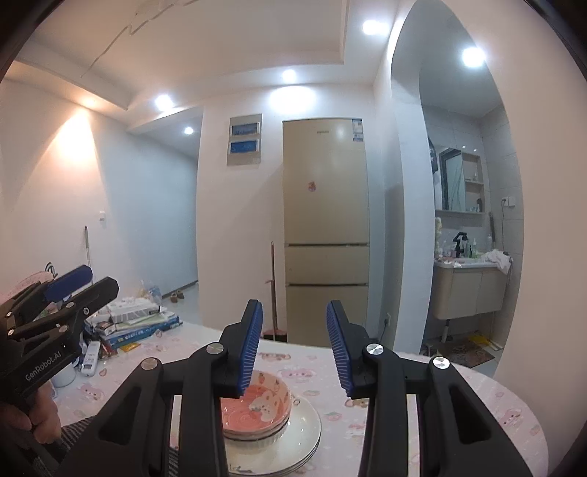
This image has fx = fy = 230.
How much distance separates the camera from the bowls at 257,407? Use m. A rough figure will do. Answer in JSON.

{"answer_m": 0.27}

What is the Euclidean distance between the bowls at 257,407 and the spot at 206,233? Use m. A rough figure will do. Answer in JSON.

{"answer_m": 1.86}

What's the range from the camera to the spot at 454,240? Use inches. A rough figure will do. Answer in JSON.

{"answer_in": 63}

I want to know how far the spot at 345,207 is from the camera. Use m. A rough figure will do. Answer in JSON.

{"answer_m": 1.30}

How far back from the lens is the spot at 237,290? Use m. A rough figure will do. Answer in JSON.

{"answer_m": 1.93}

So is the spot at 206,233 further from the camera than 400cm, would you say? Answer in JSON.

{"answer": false}

